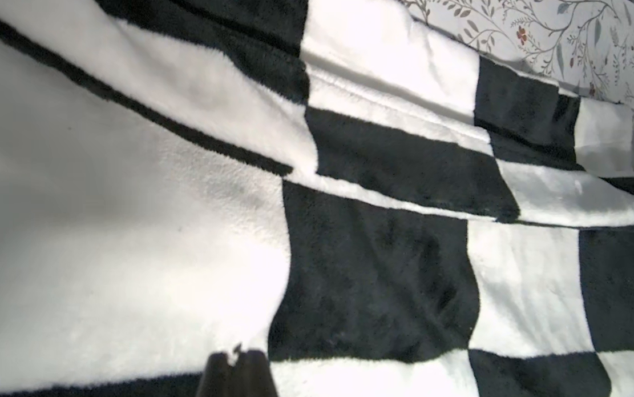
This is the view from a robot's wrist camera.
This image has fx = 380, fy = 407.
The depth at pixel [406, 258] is 22.5 cm.
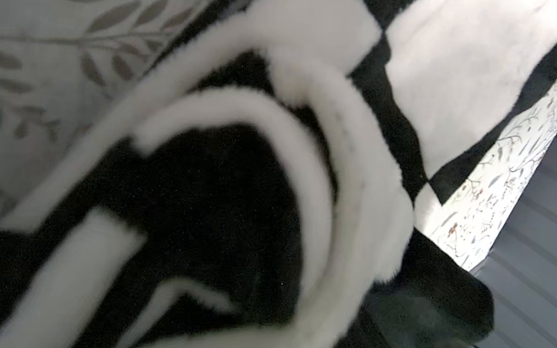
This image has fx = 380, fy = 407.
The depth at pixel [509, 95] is 22.2 cm.
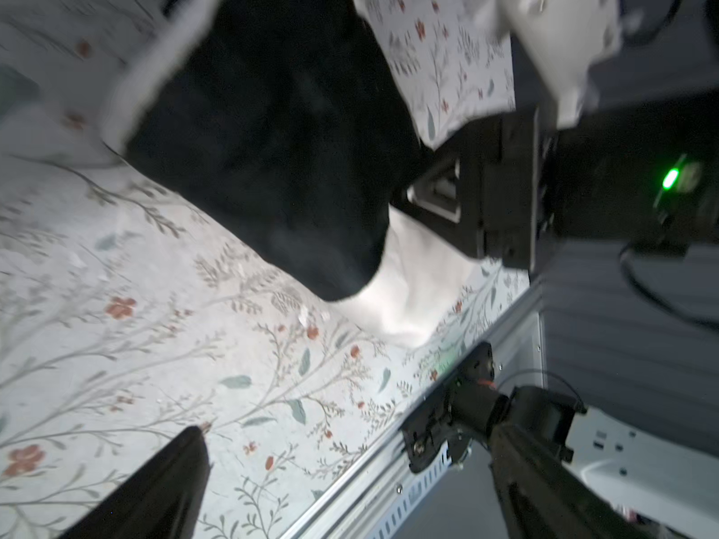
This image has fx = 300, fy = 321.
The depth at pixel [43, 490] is 16.3 cm.
